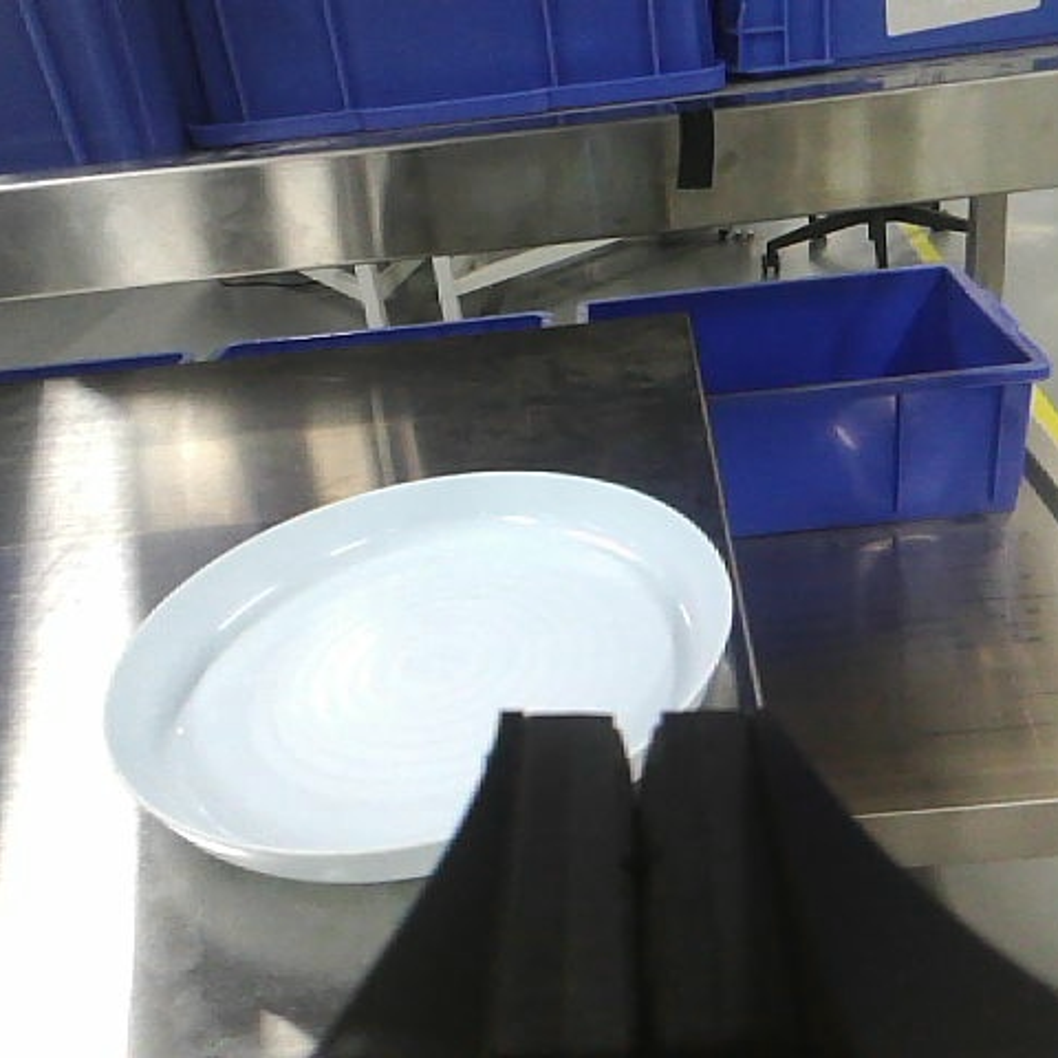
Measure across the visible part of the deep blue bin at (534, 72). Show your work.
Physical span ≈ 31.7 cm
Edge pixels: (201, 72), (721, 72)
Span in the image = 721 − 201 = 520 px
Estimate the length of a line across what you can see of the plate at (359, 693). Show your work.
Physical span ≈ 17.9 cm
Edge pixels: (151, 810), (680, 515)
Span in the image = √((680 − 151)² + (810 − 515)²) = 606 px
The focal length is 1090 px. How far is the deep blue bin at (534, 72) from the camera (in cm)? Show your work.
Depth = focal length × physical span / span in the image = 1090 × 31.7 / 520 = 66.4 cm
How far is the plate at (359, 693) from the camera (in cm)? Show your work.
Depth = focal length × physical span / span in the image = 1090 × 17.9 / 606 = 32.2 cm
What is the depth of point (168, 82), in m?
0.672
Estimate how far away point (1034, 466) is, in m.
1.273
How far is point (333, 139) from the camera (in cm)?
60.7
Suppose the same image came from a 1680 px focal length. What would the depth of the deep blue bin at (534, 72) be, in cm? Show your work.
Depth = focal length × physical span / span in the image = 1680 × 31.7 / 520 = 102.4 cm
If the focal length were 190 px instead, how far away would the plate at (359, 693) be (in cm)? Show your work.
Depth = focal length × physical span / span in the image = 190 × 17.9 / 606 = 5.6 cm
